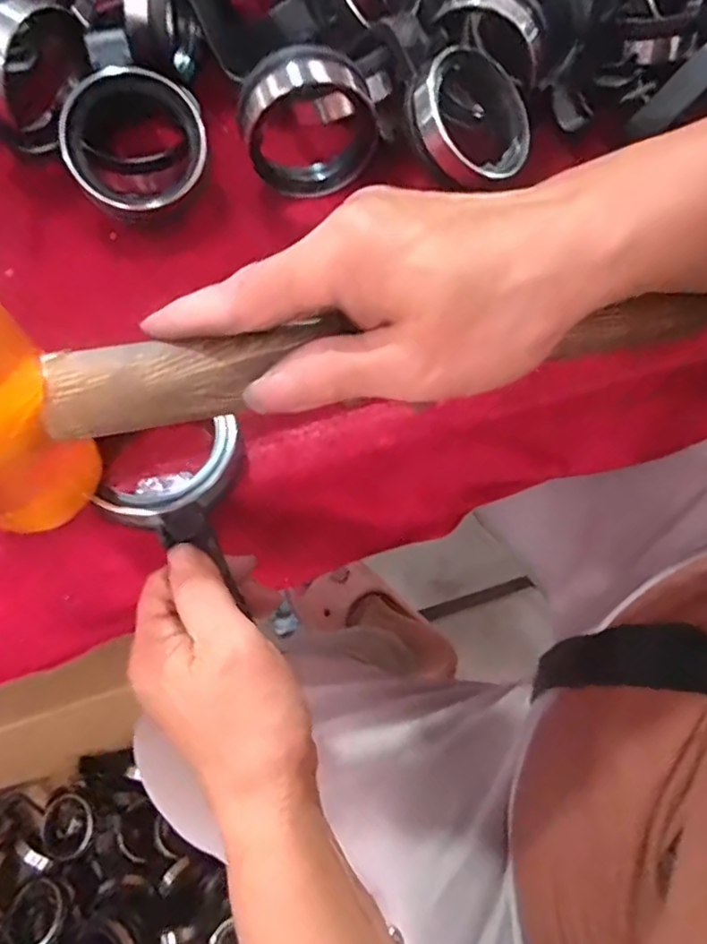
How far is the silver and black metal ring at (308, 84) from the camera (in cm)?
32.3
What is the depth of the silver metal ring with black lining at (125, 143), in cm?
32.8
